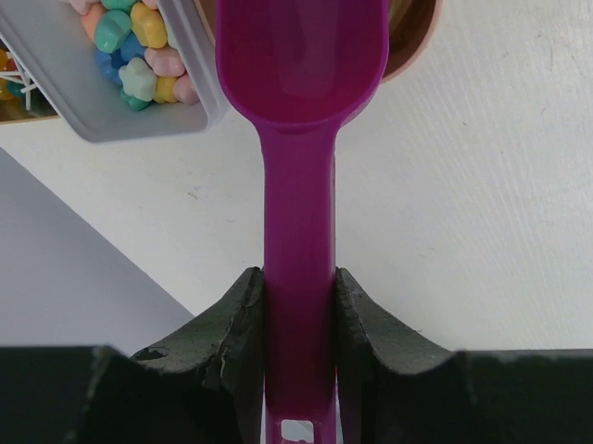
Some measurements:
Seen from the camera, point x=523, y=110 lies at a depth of 204 mm.
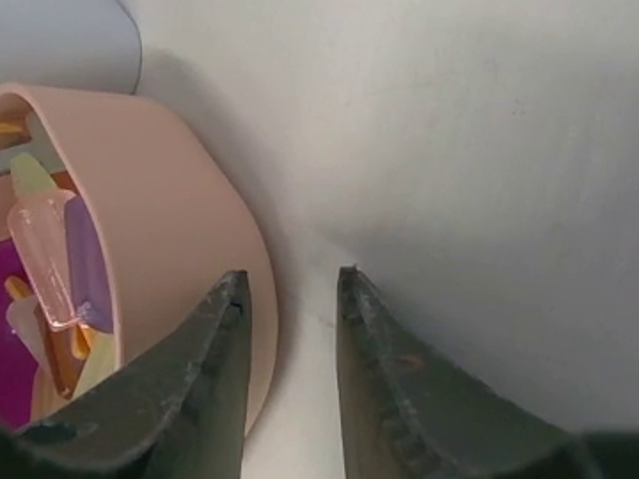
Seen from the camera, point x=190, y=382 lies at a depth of 90 mm.
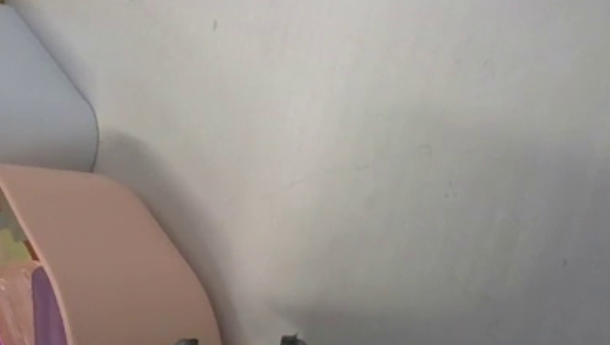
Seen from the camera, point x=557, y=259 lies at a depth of 113 mm.
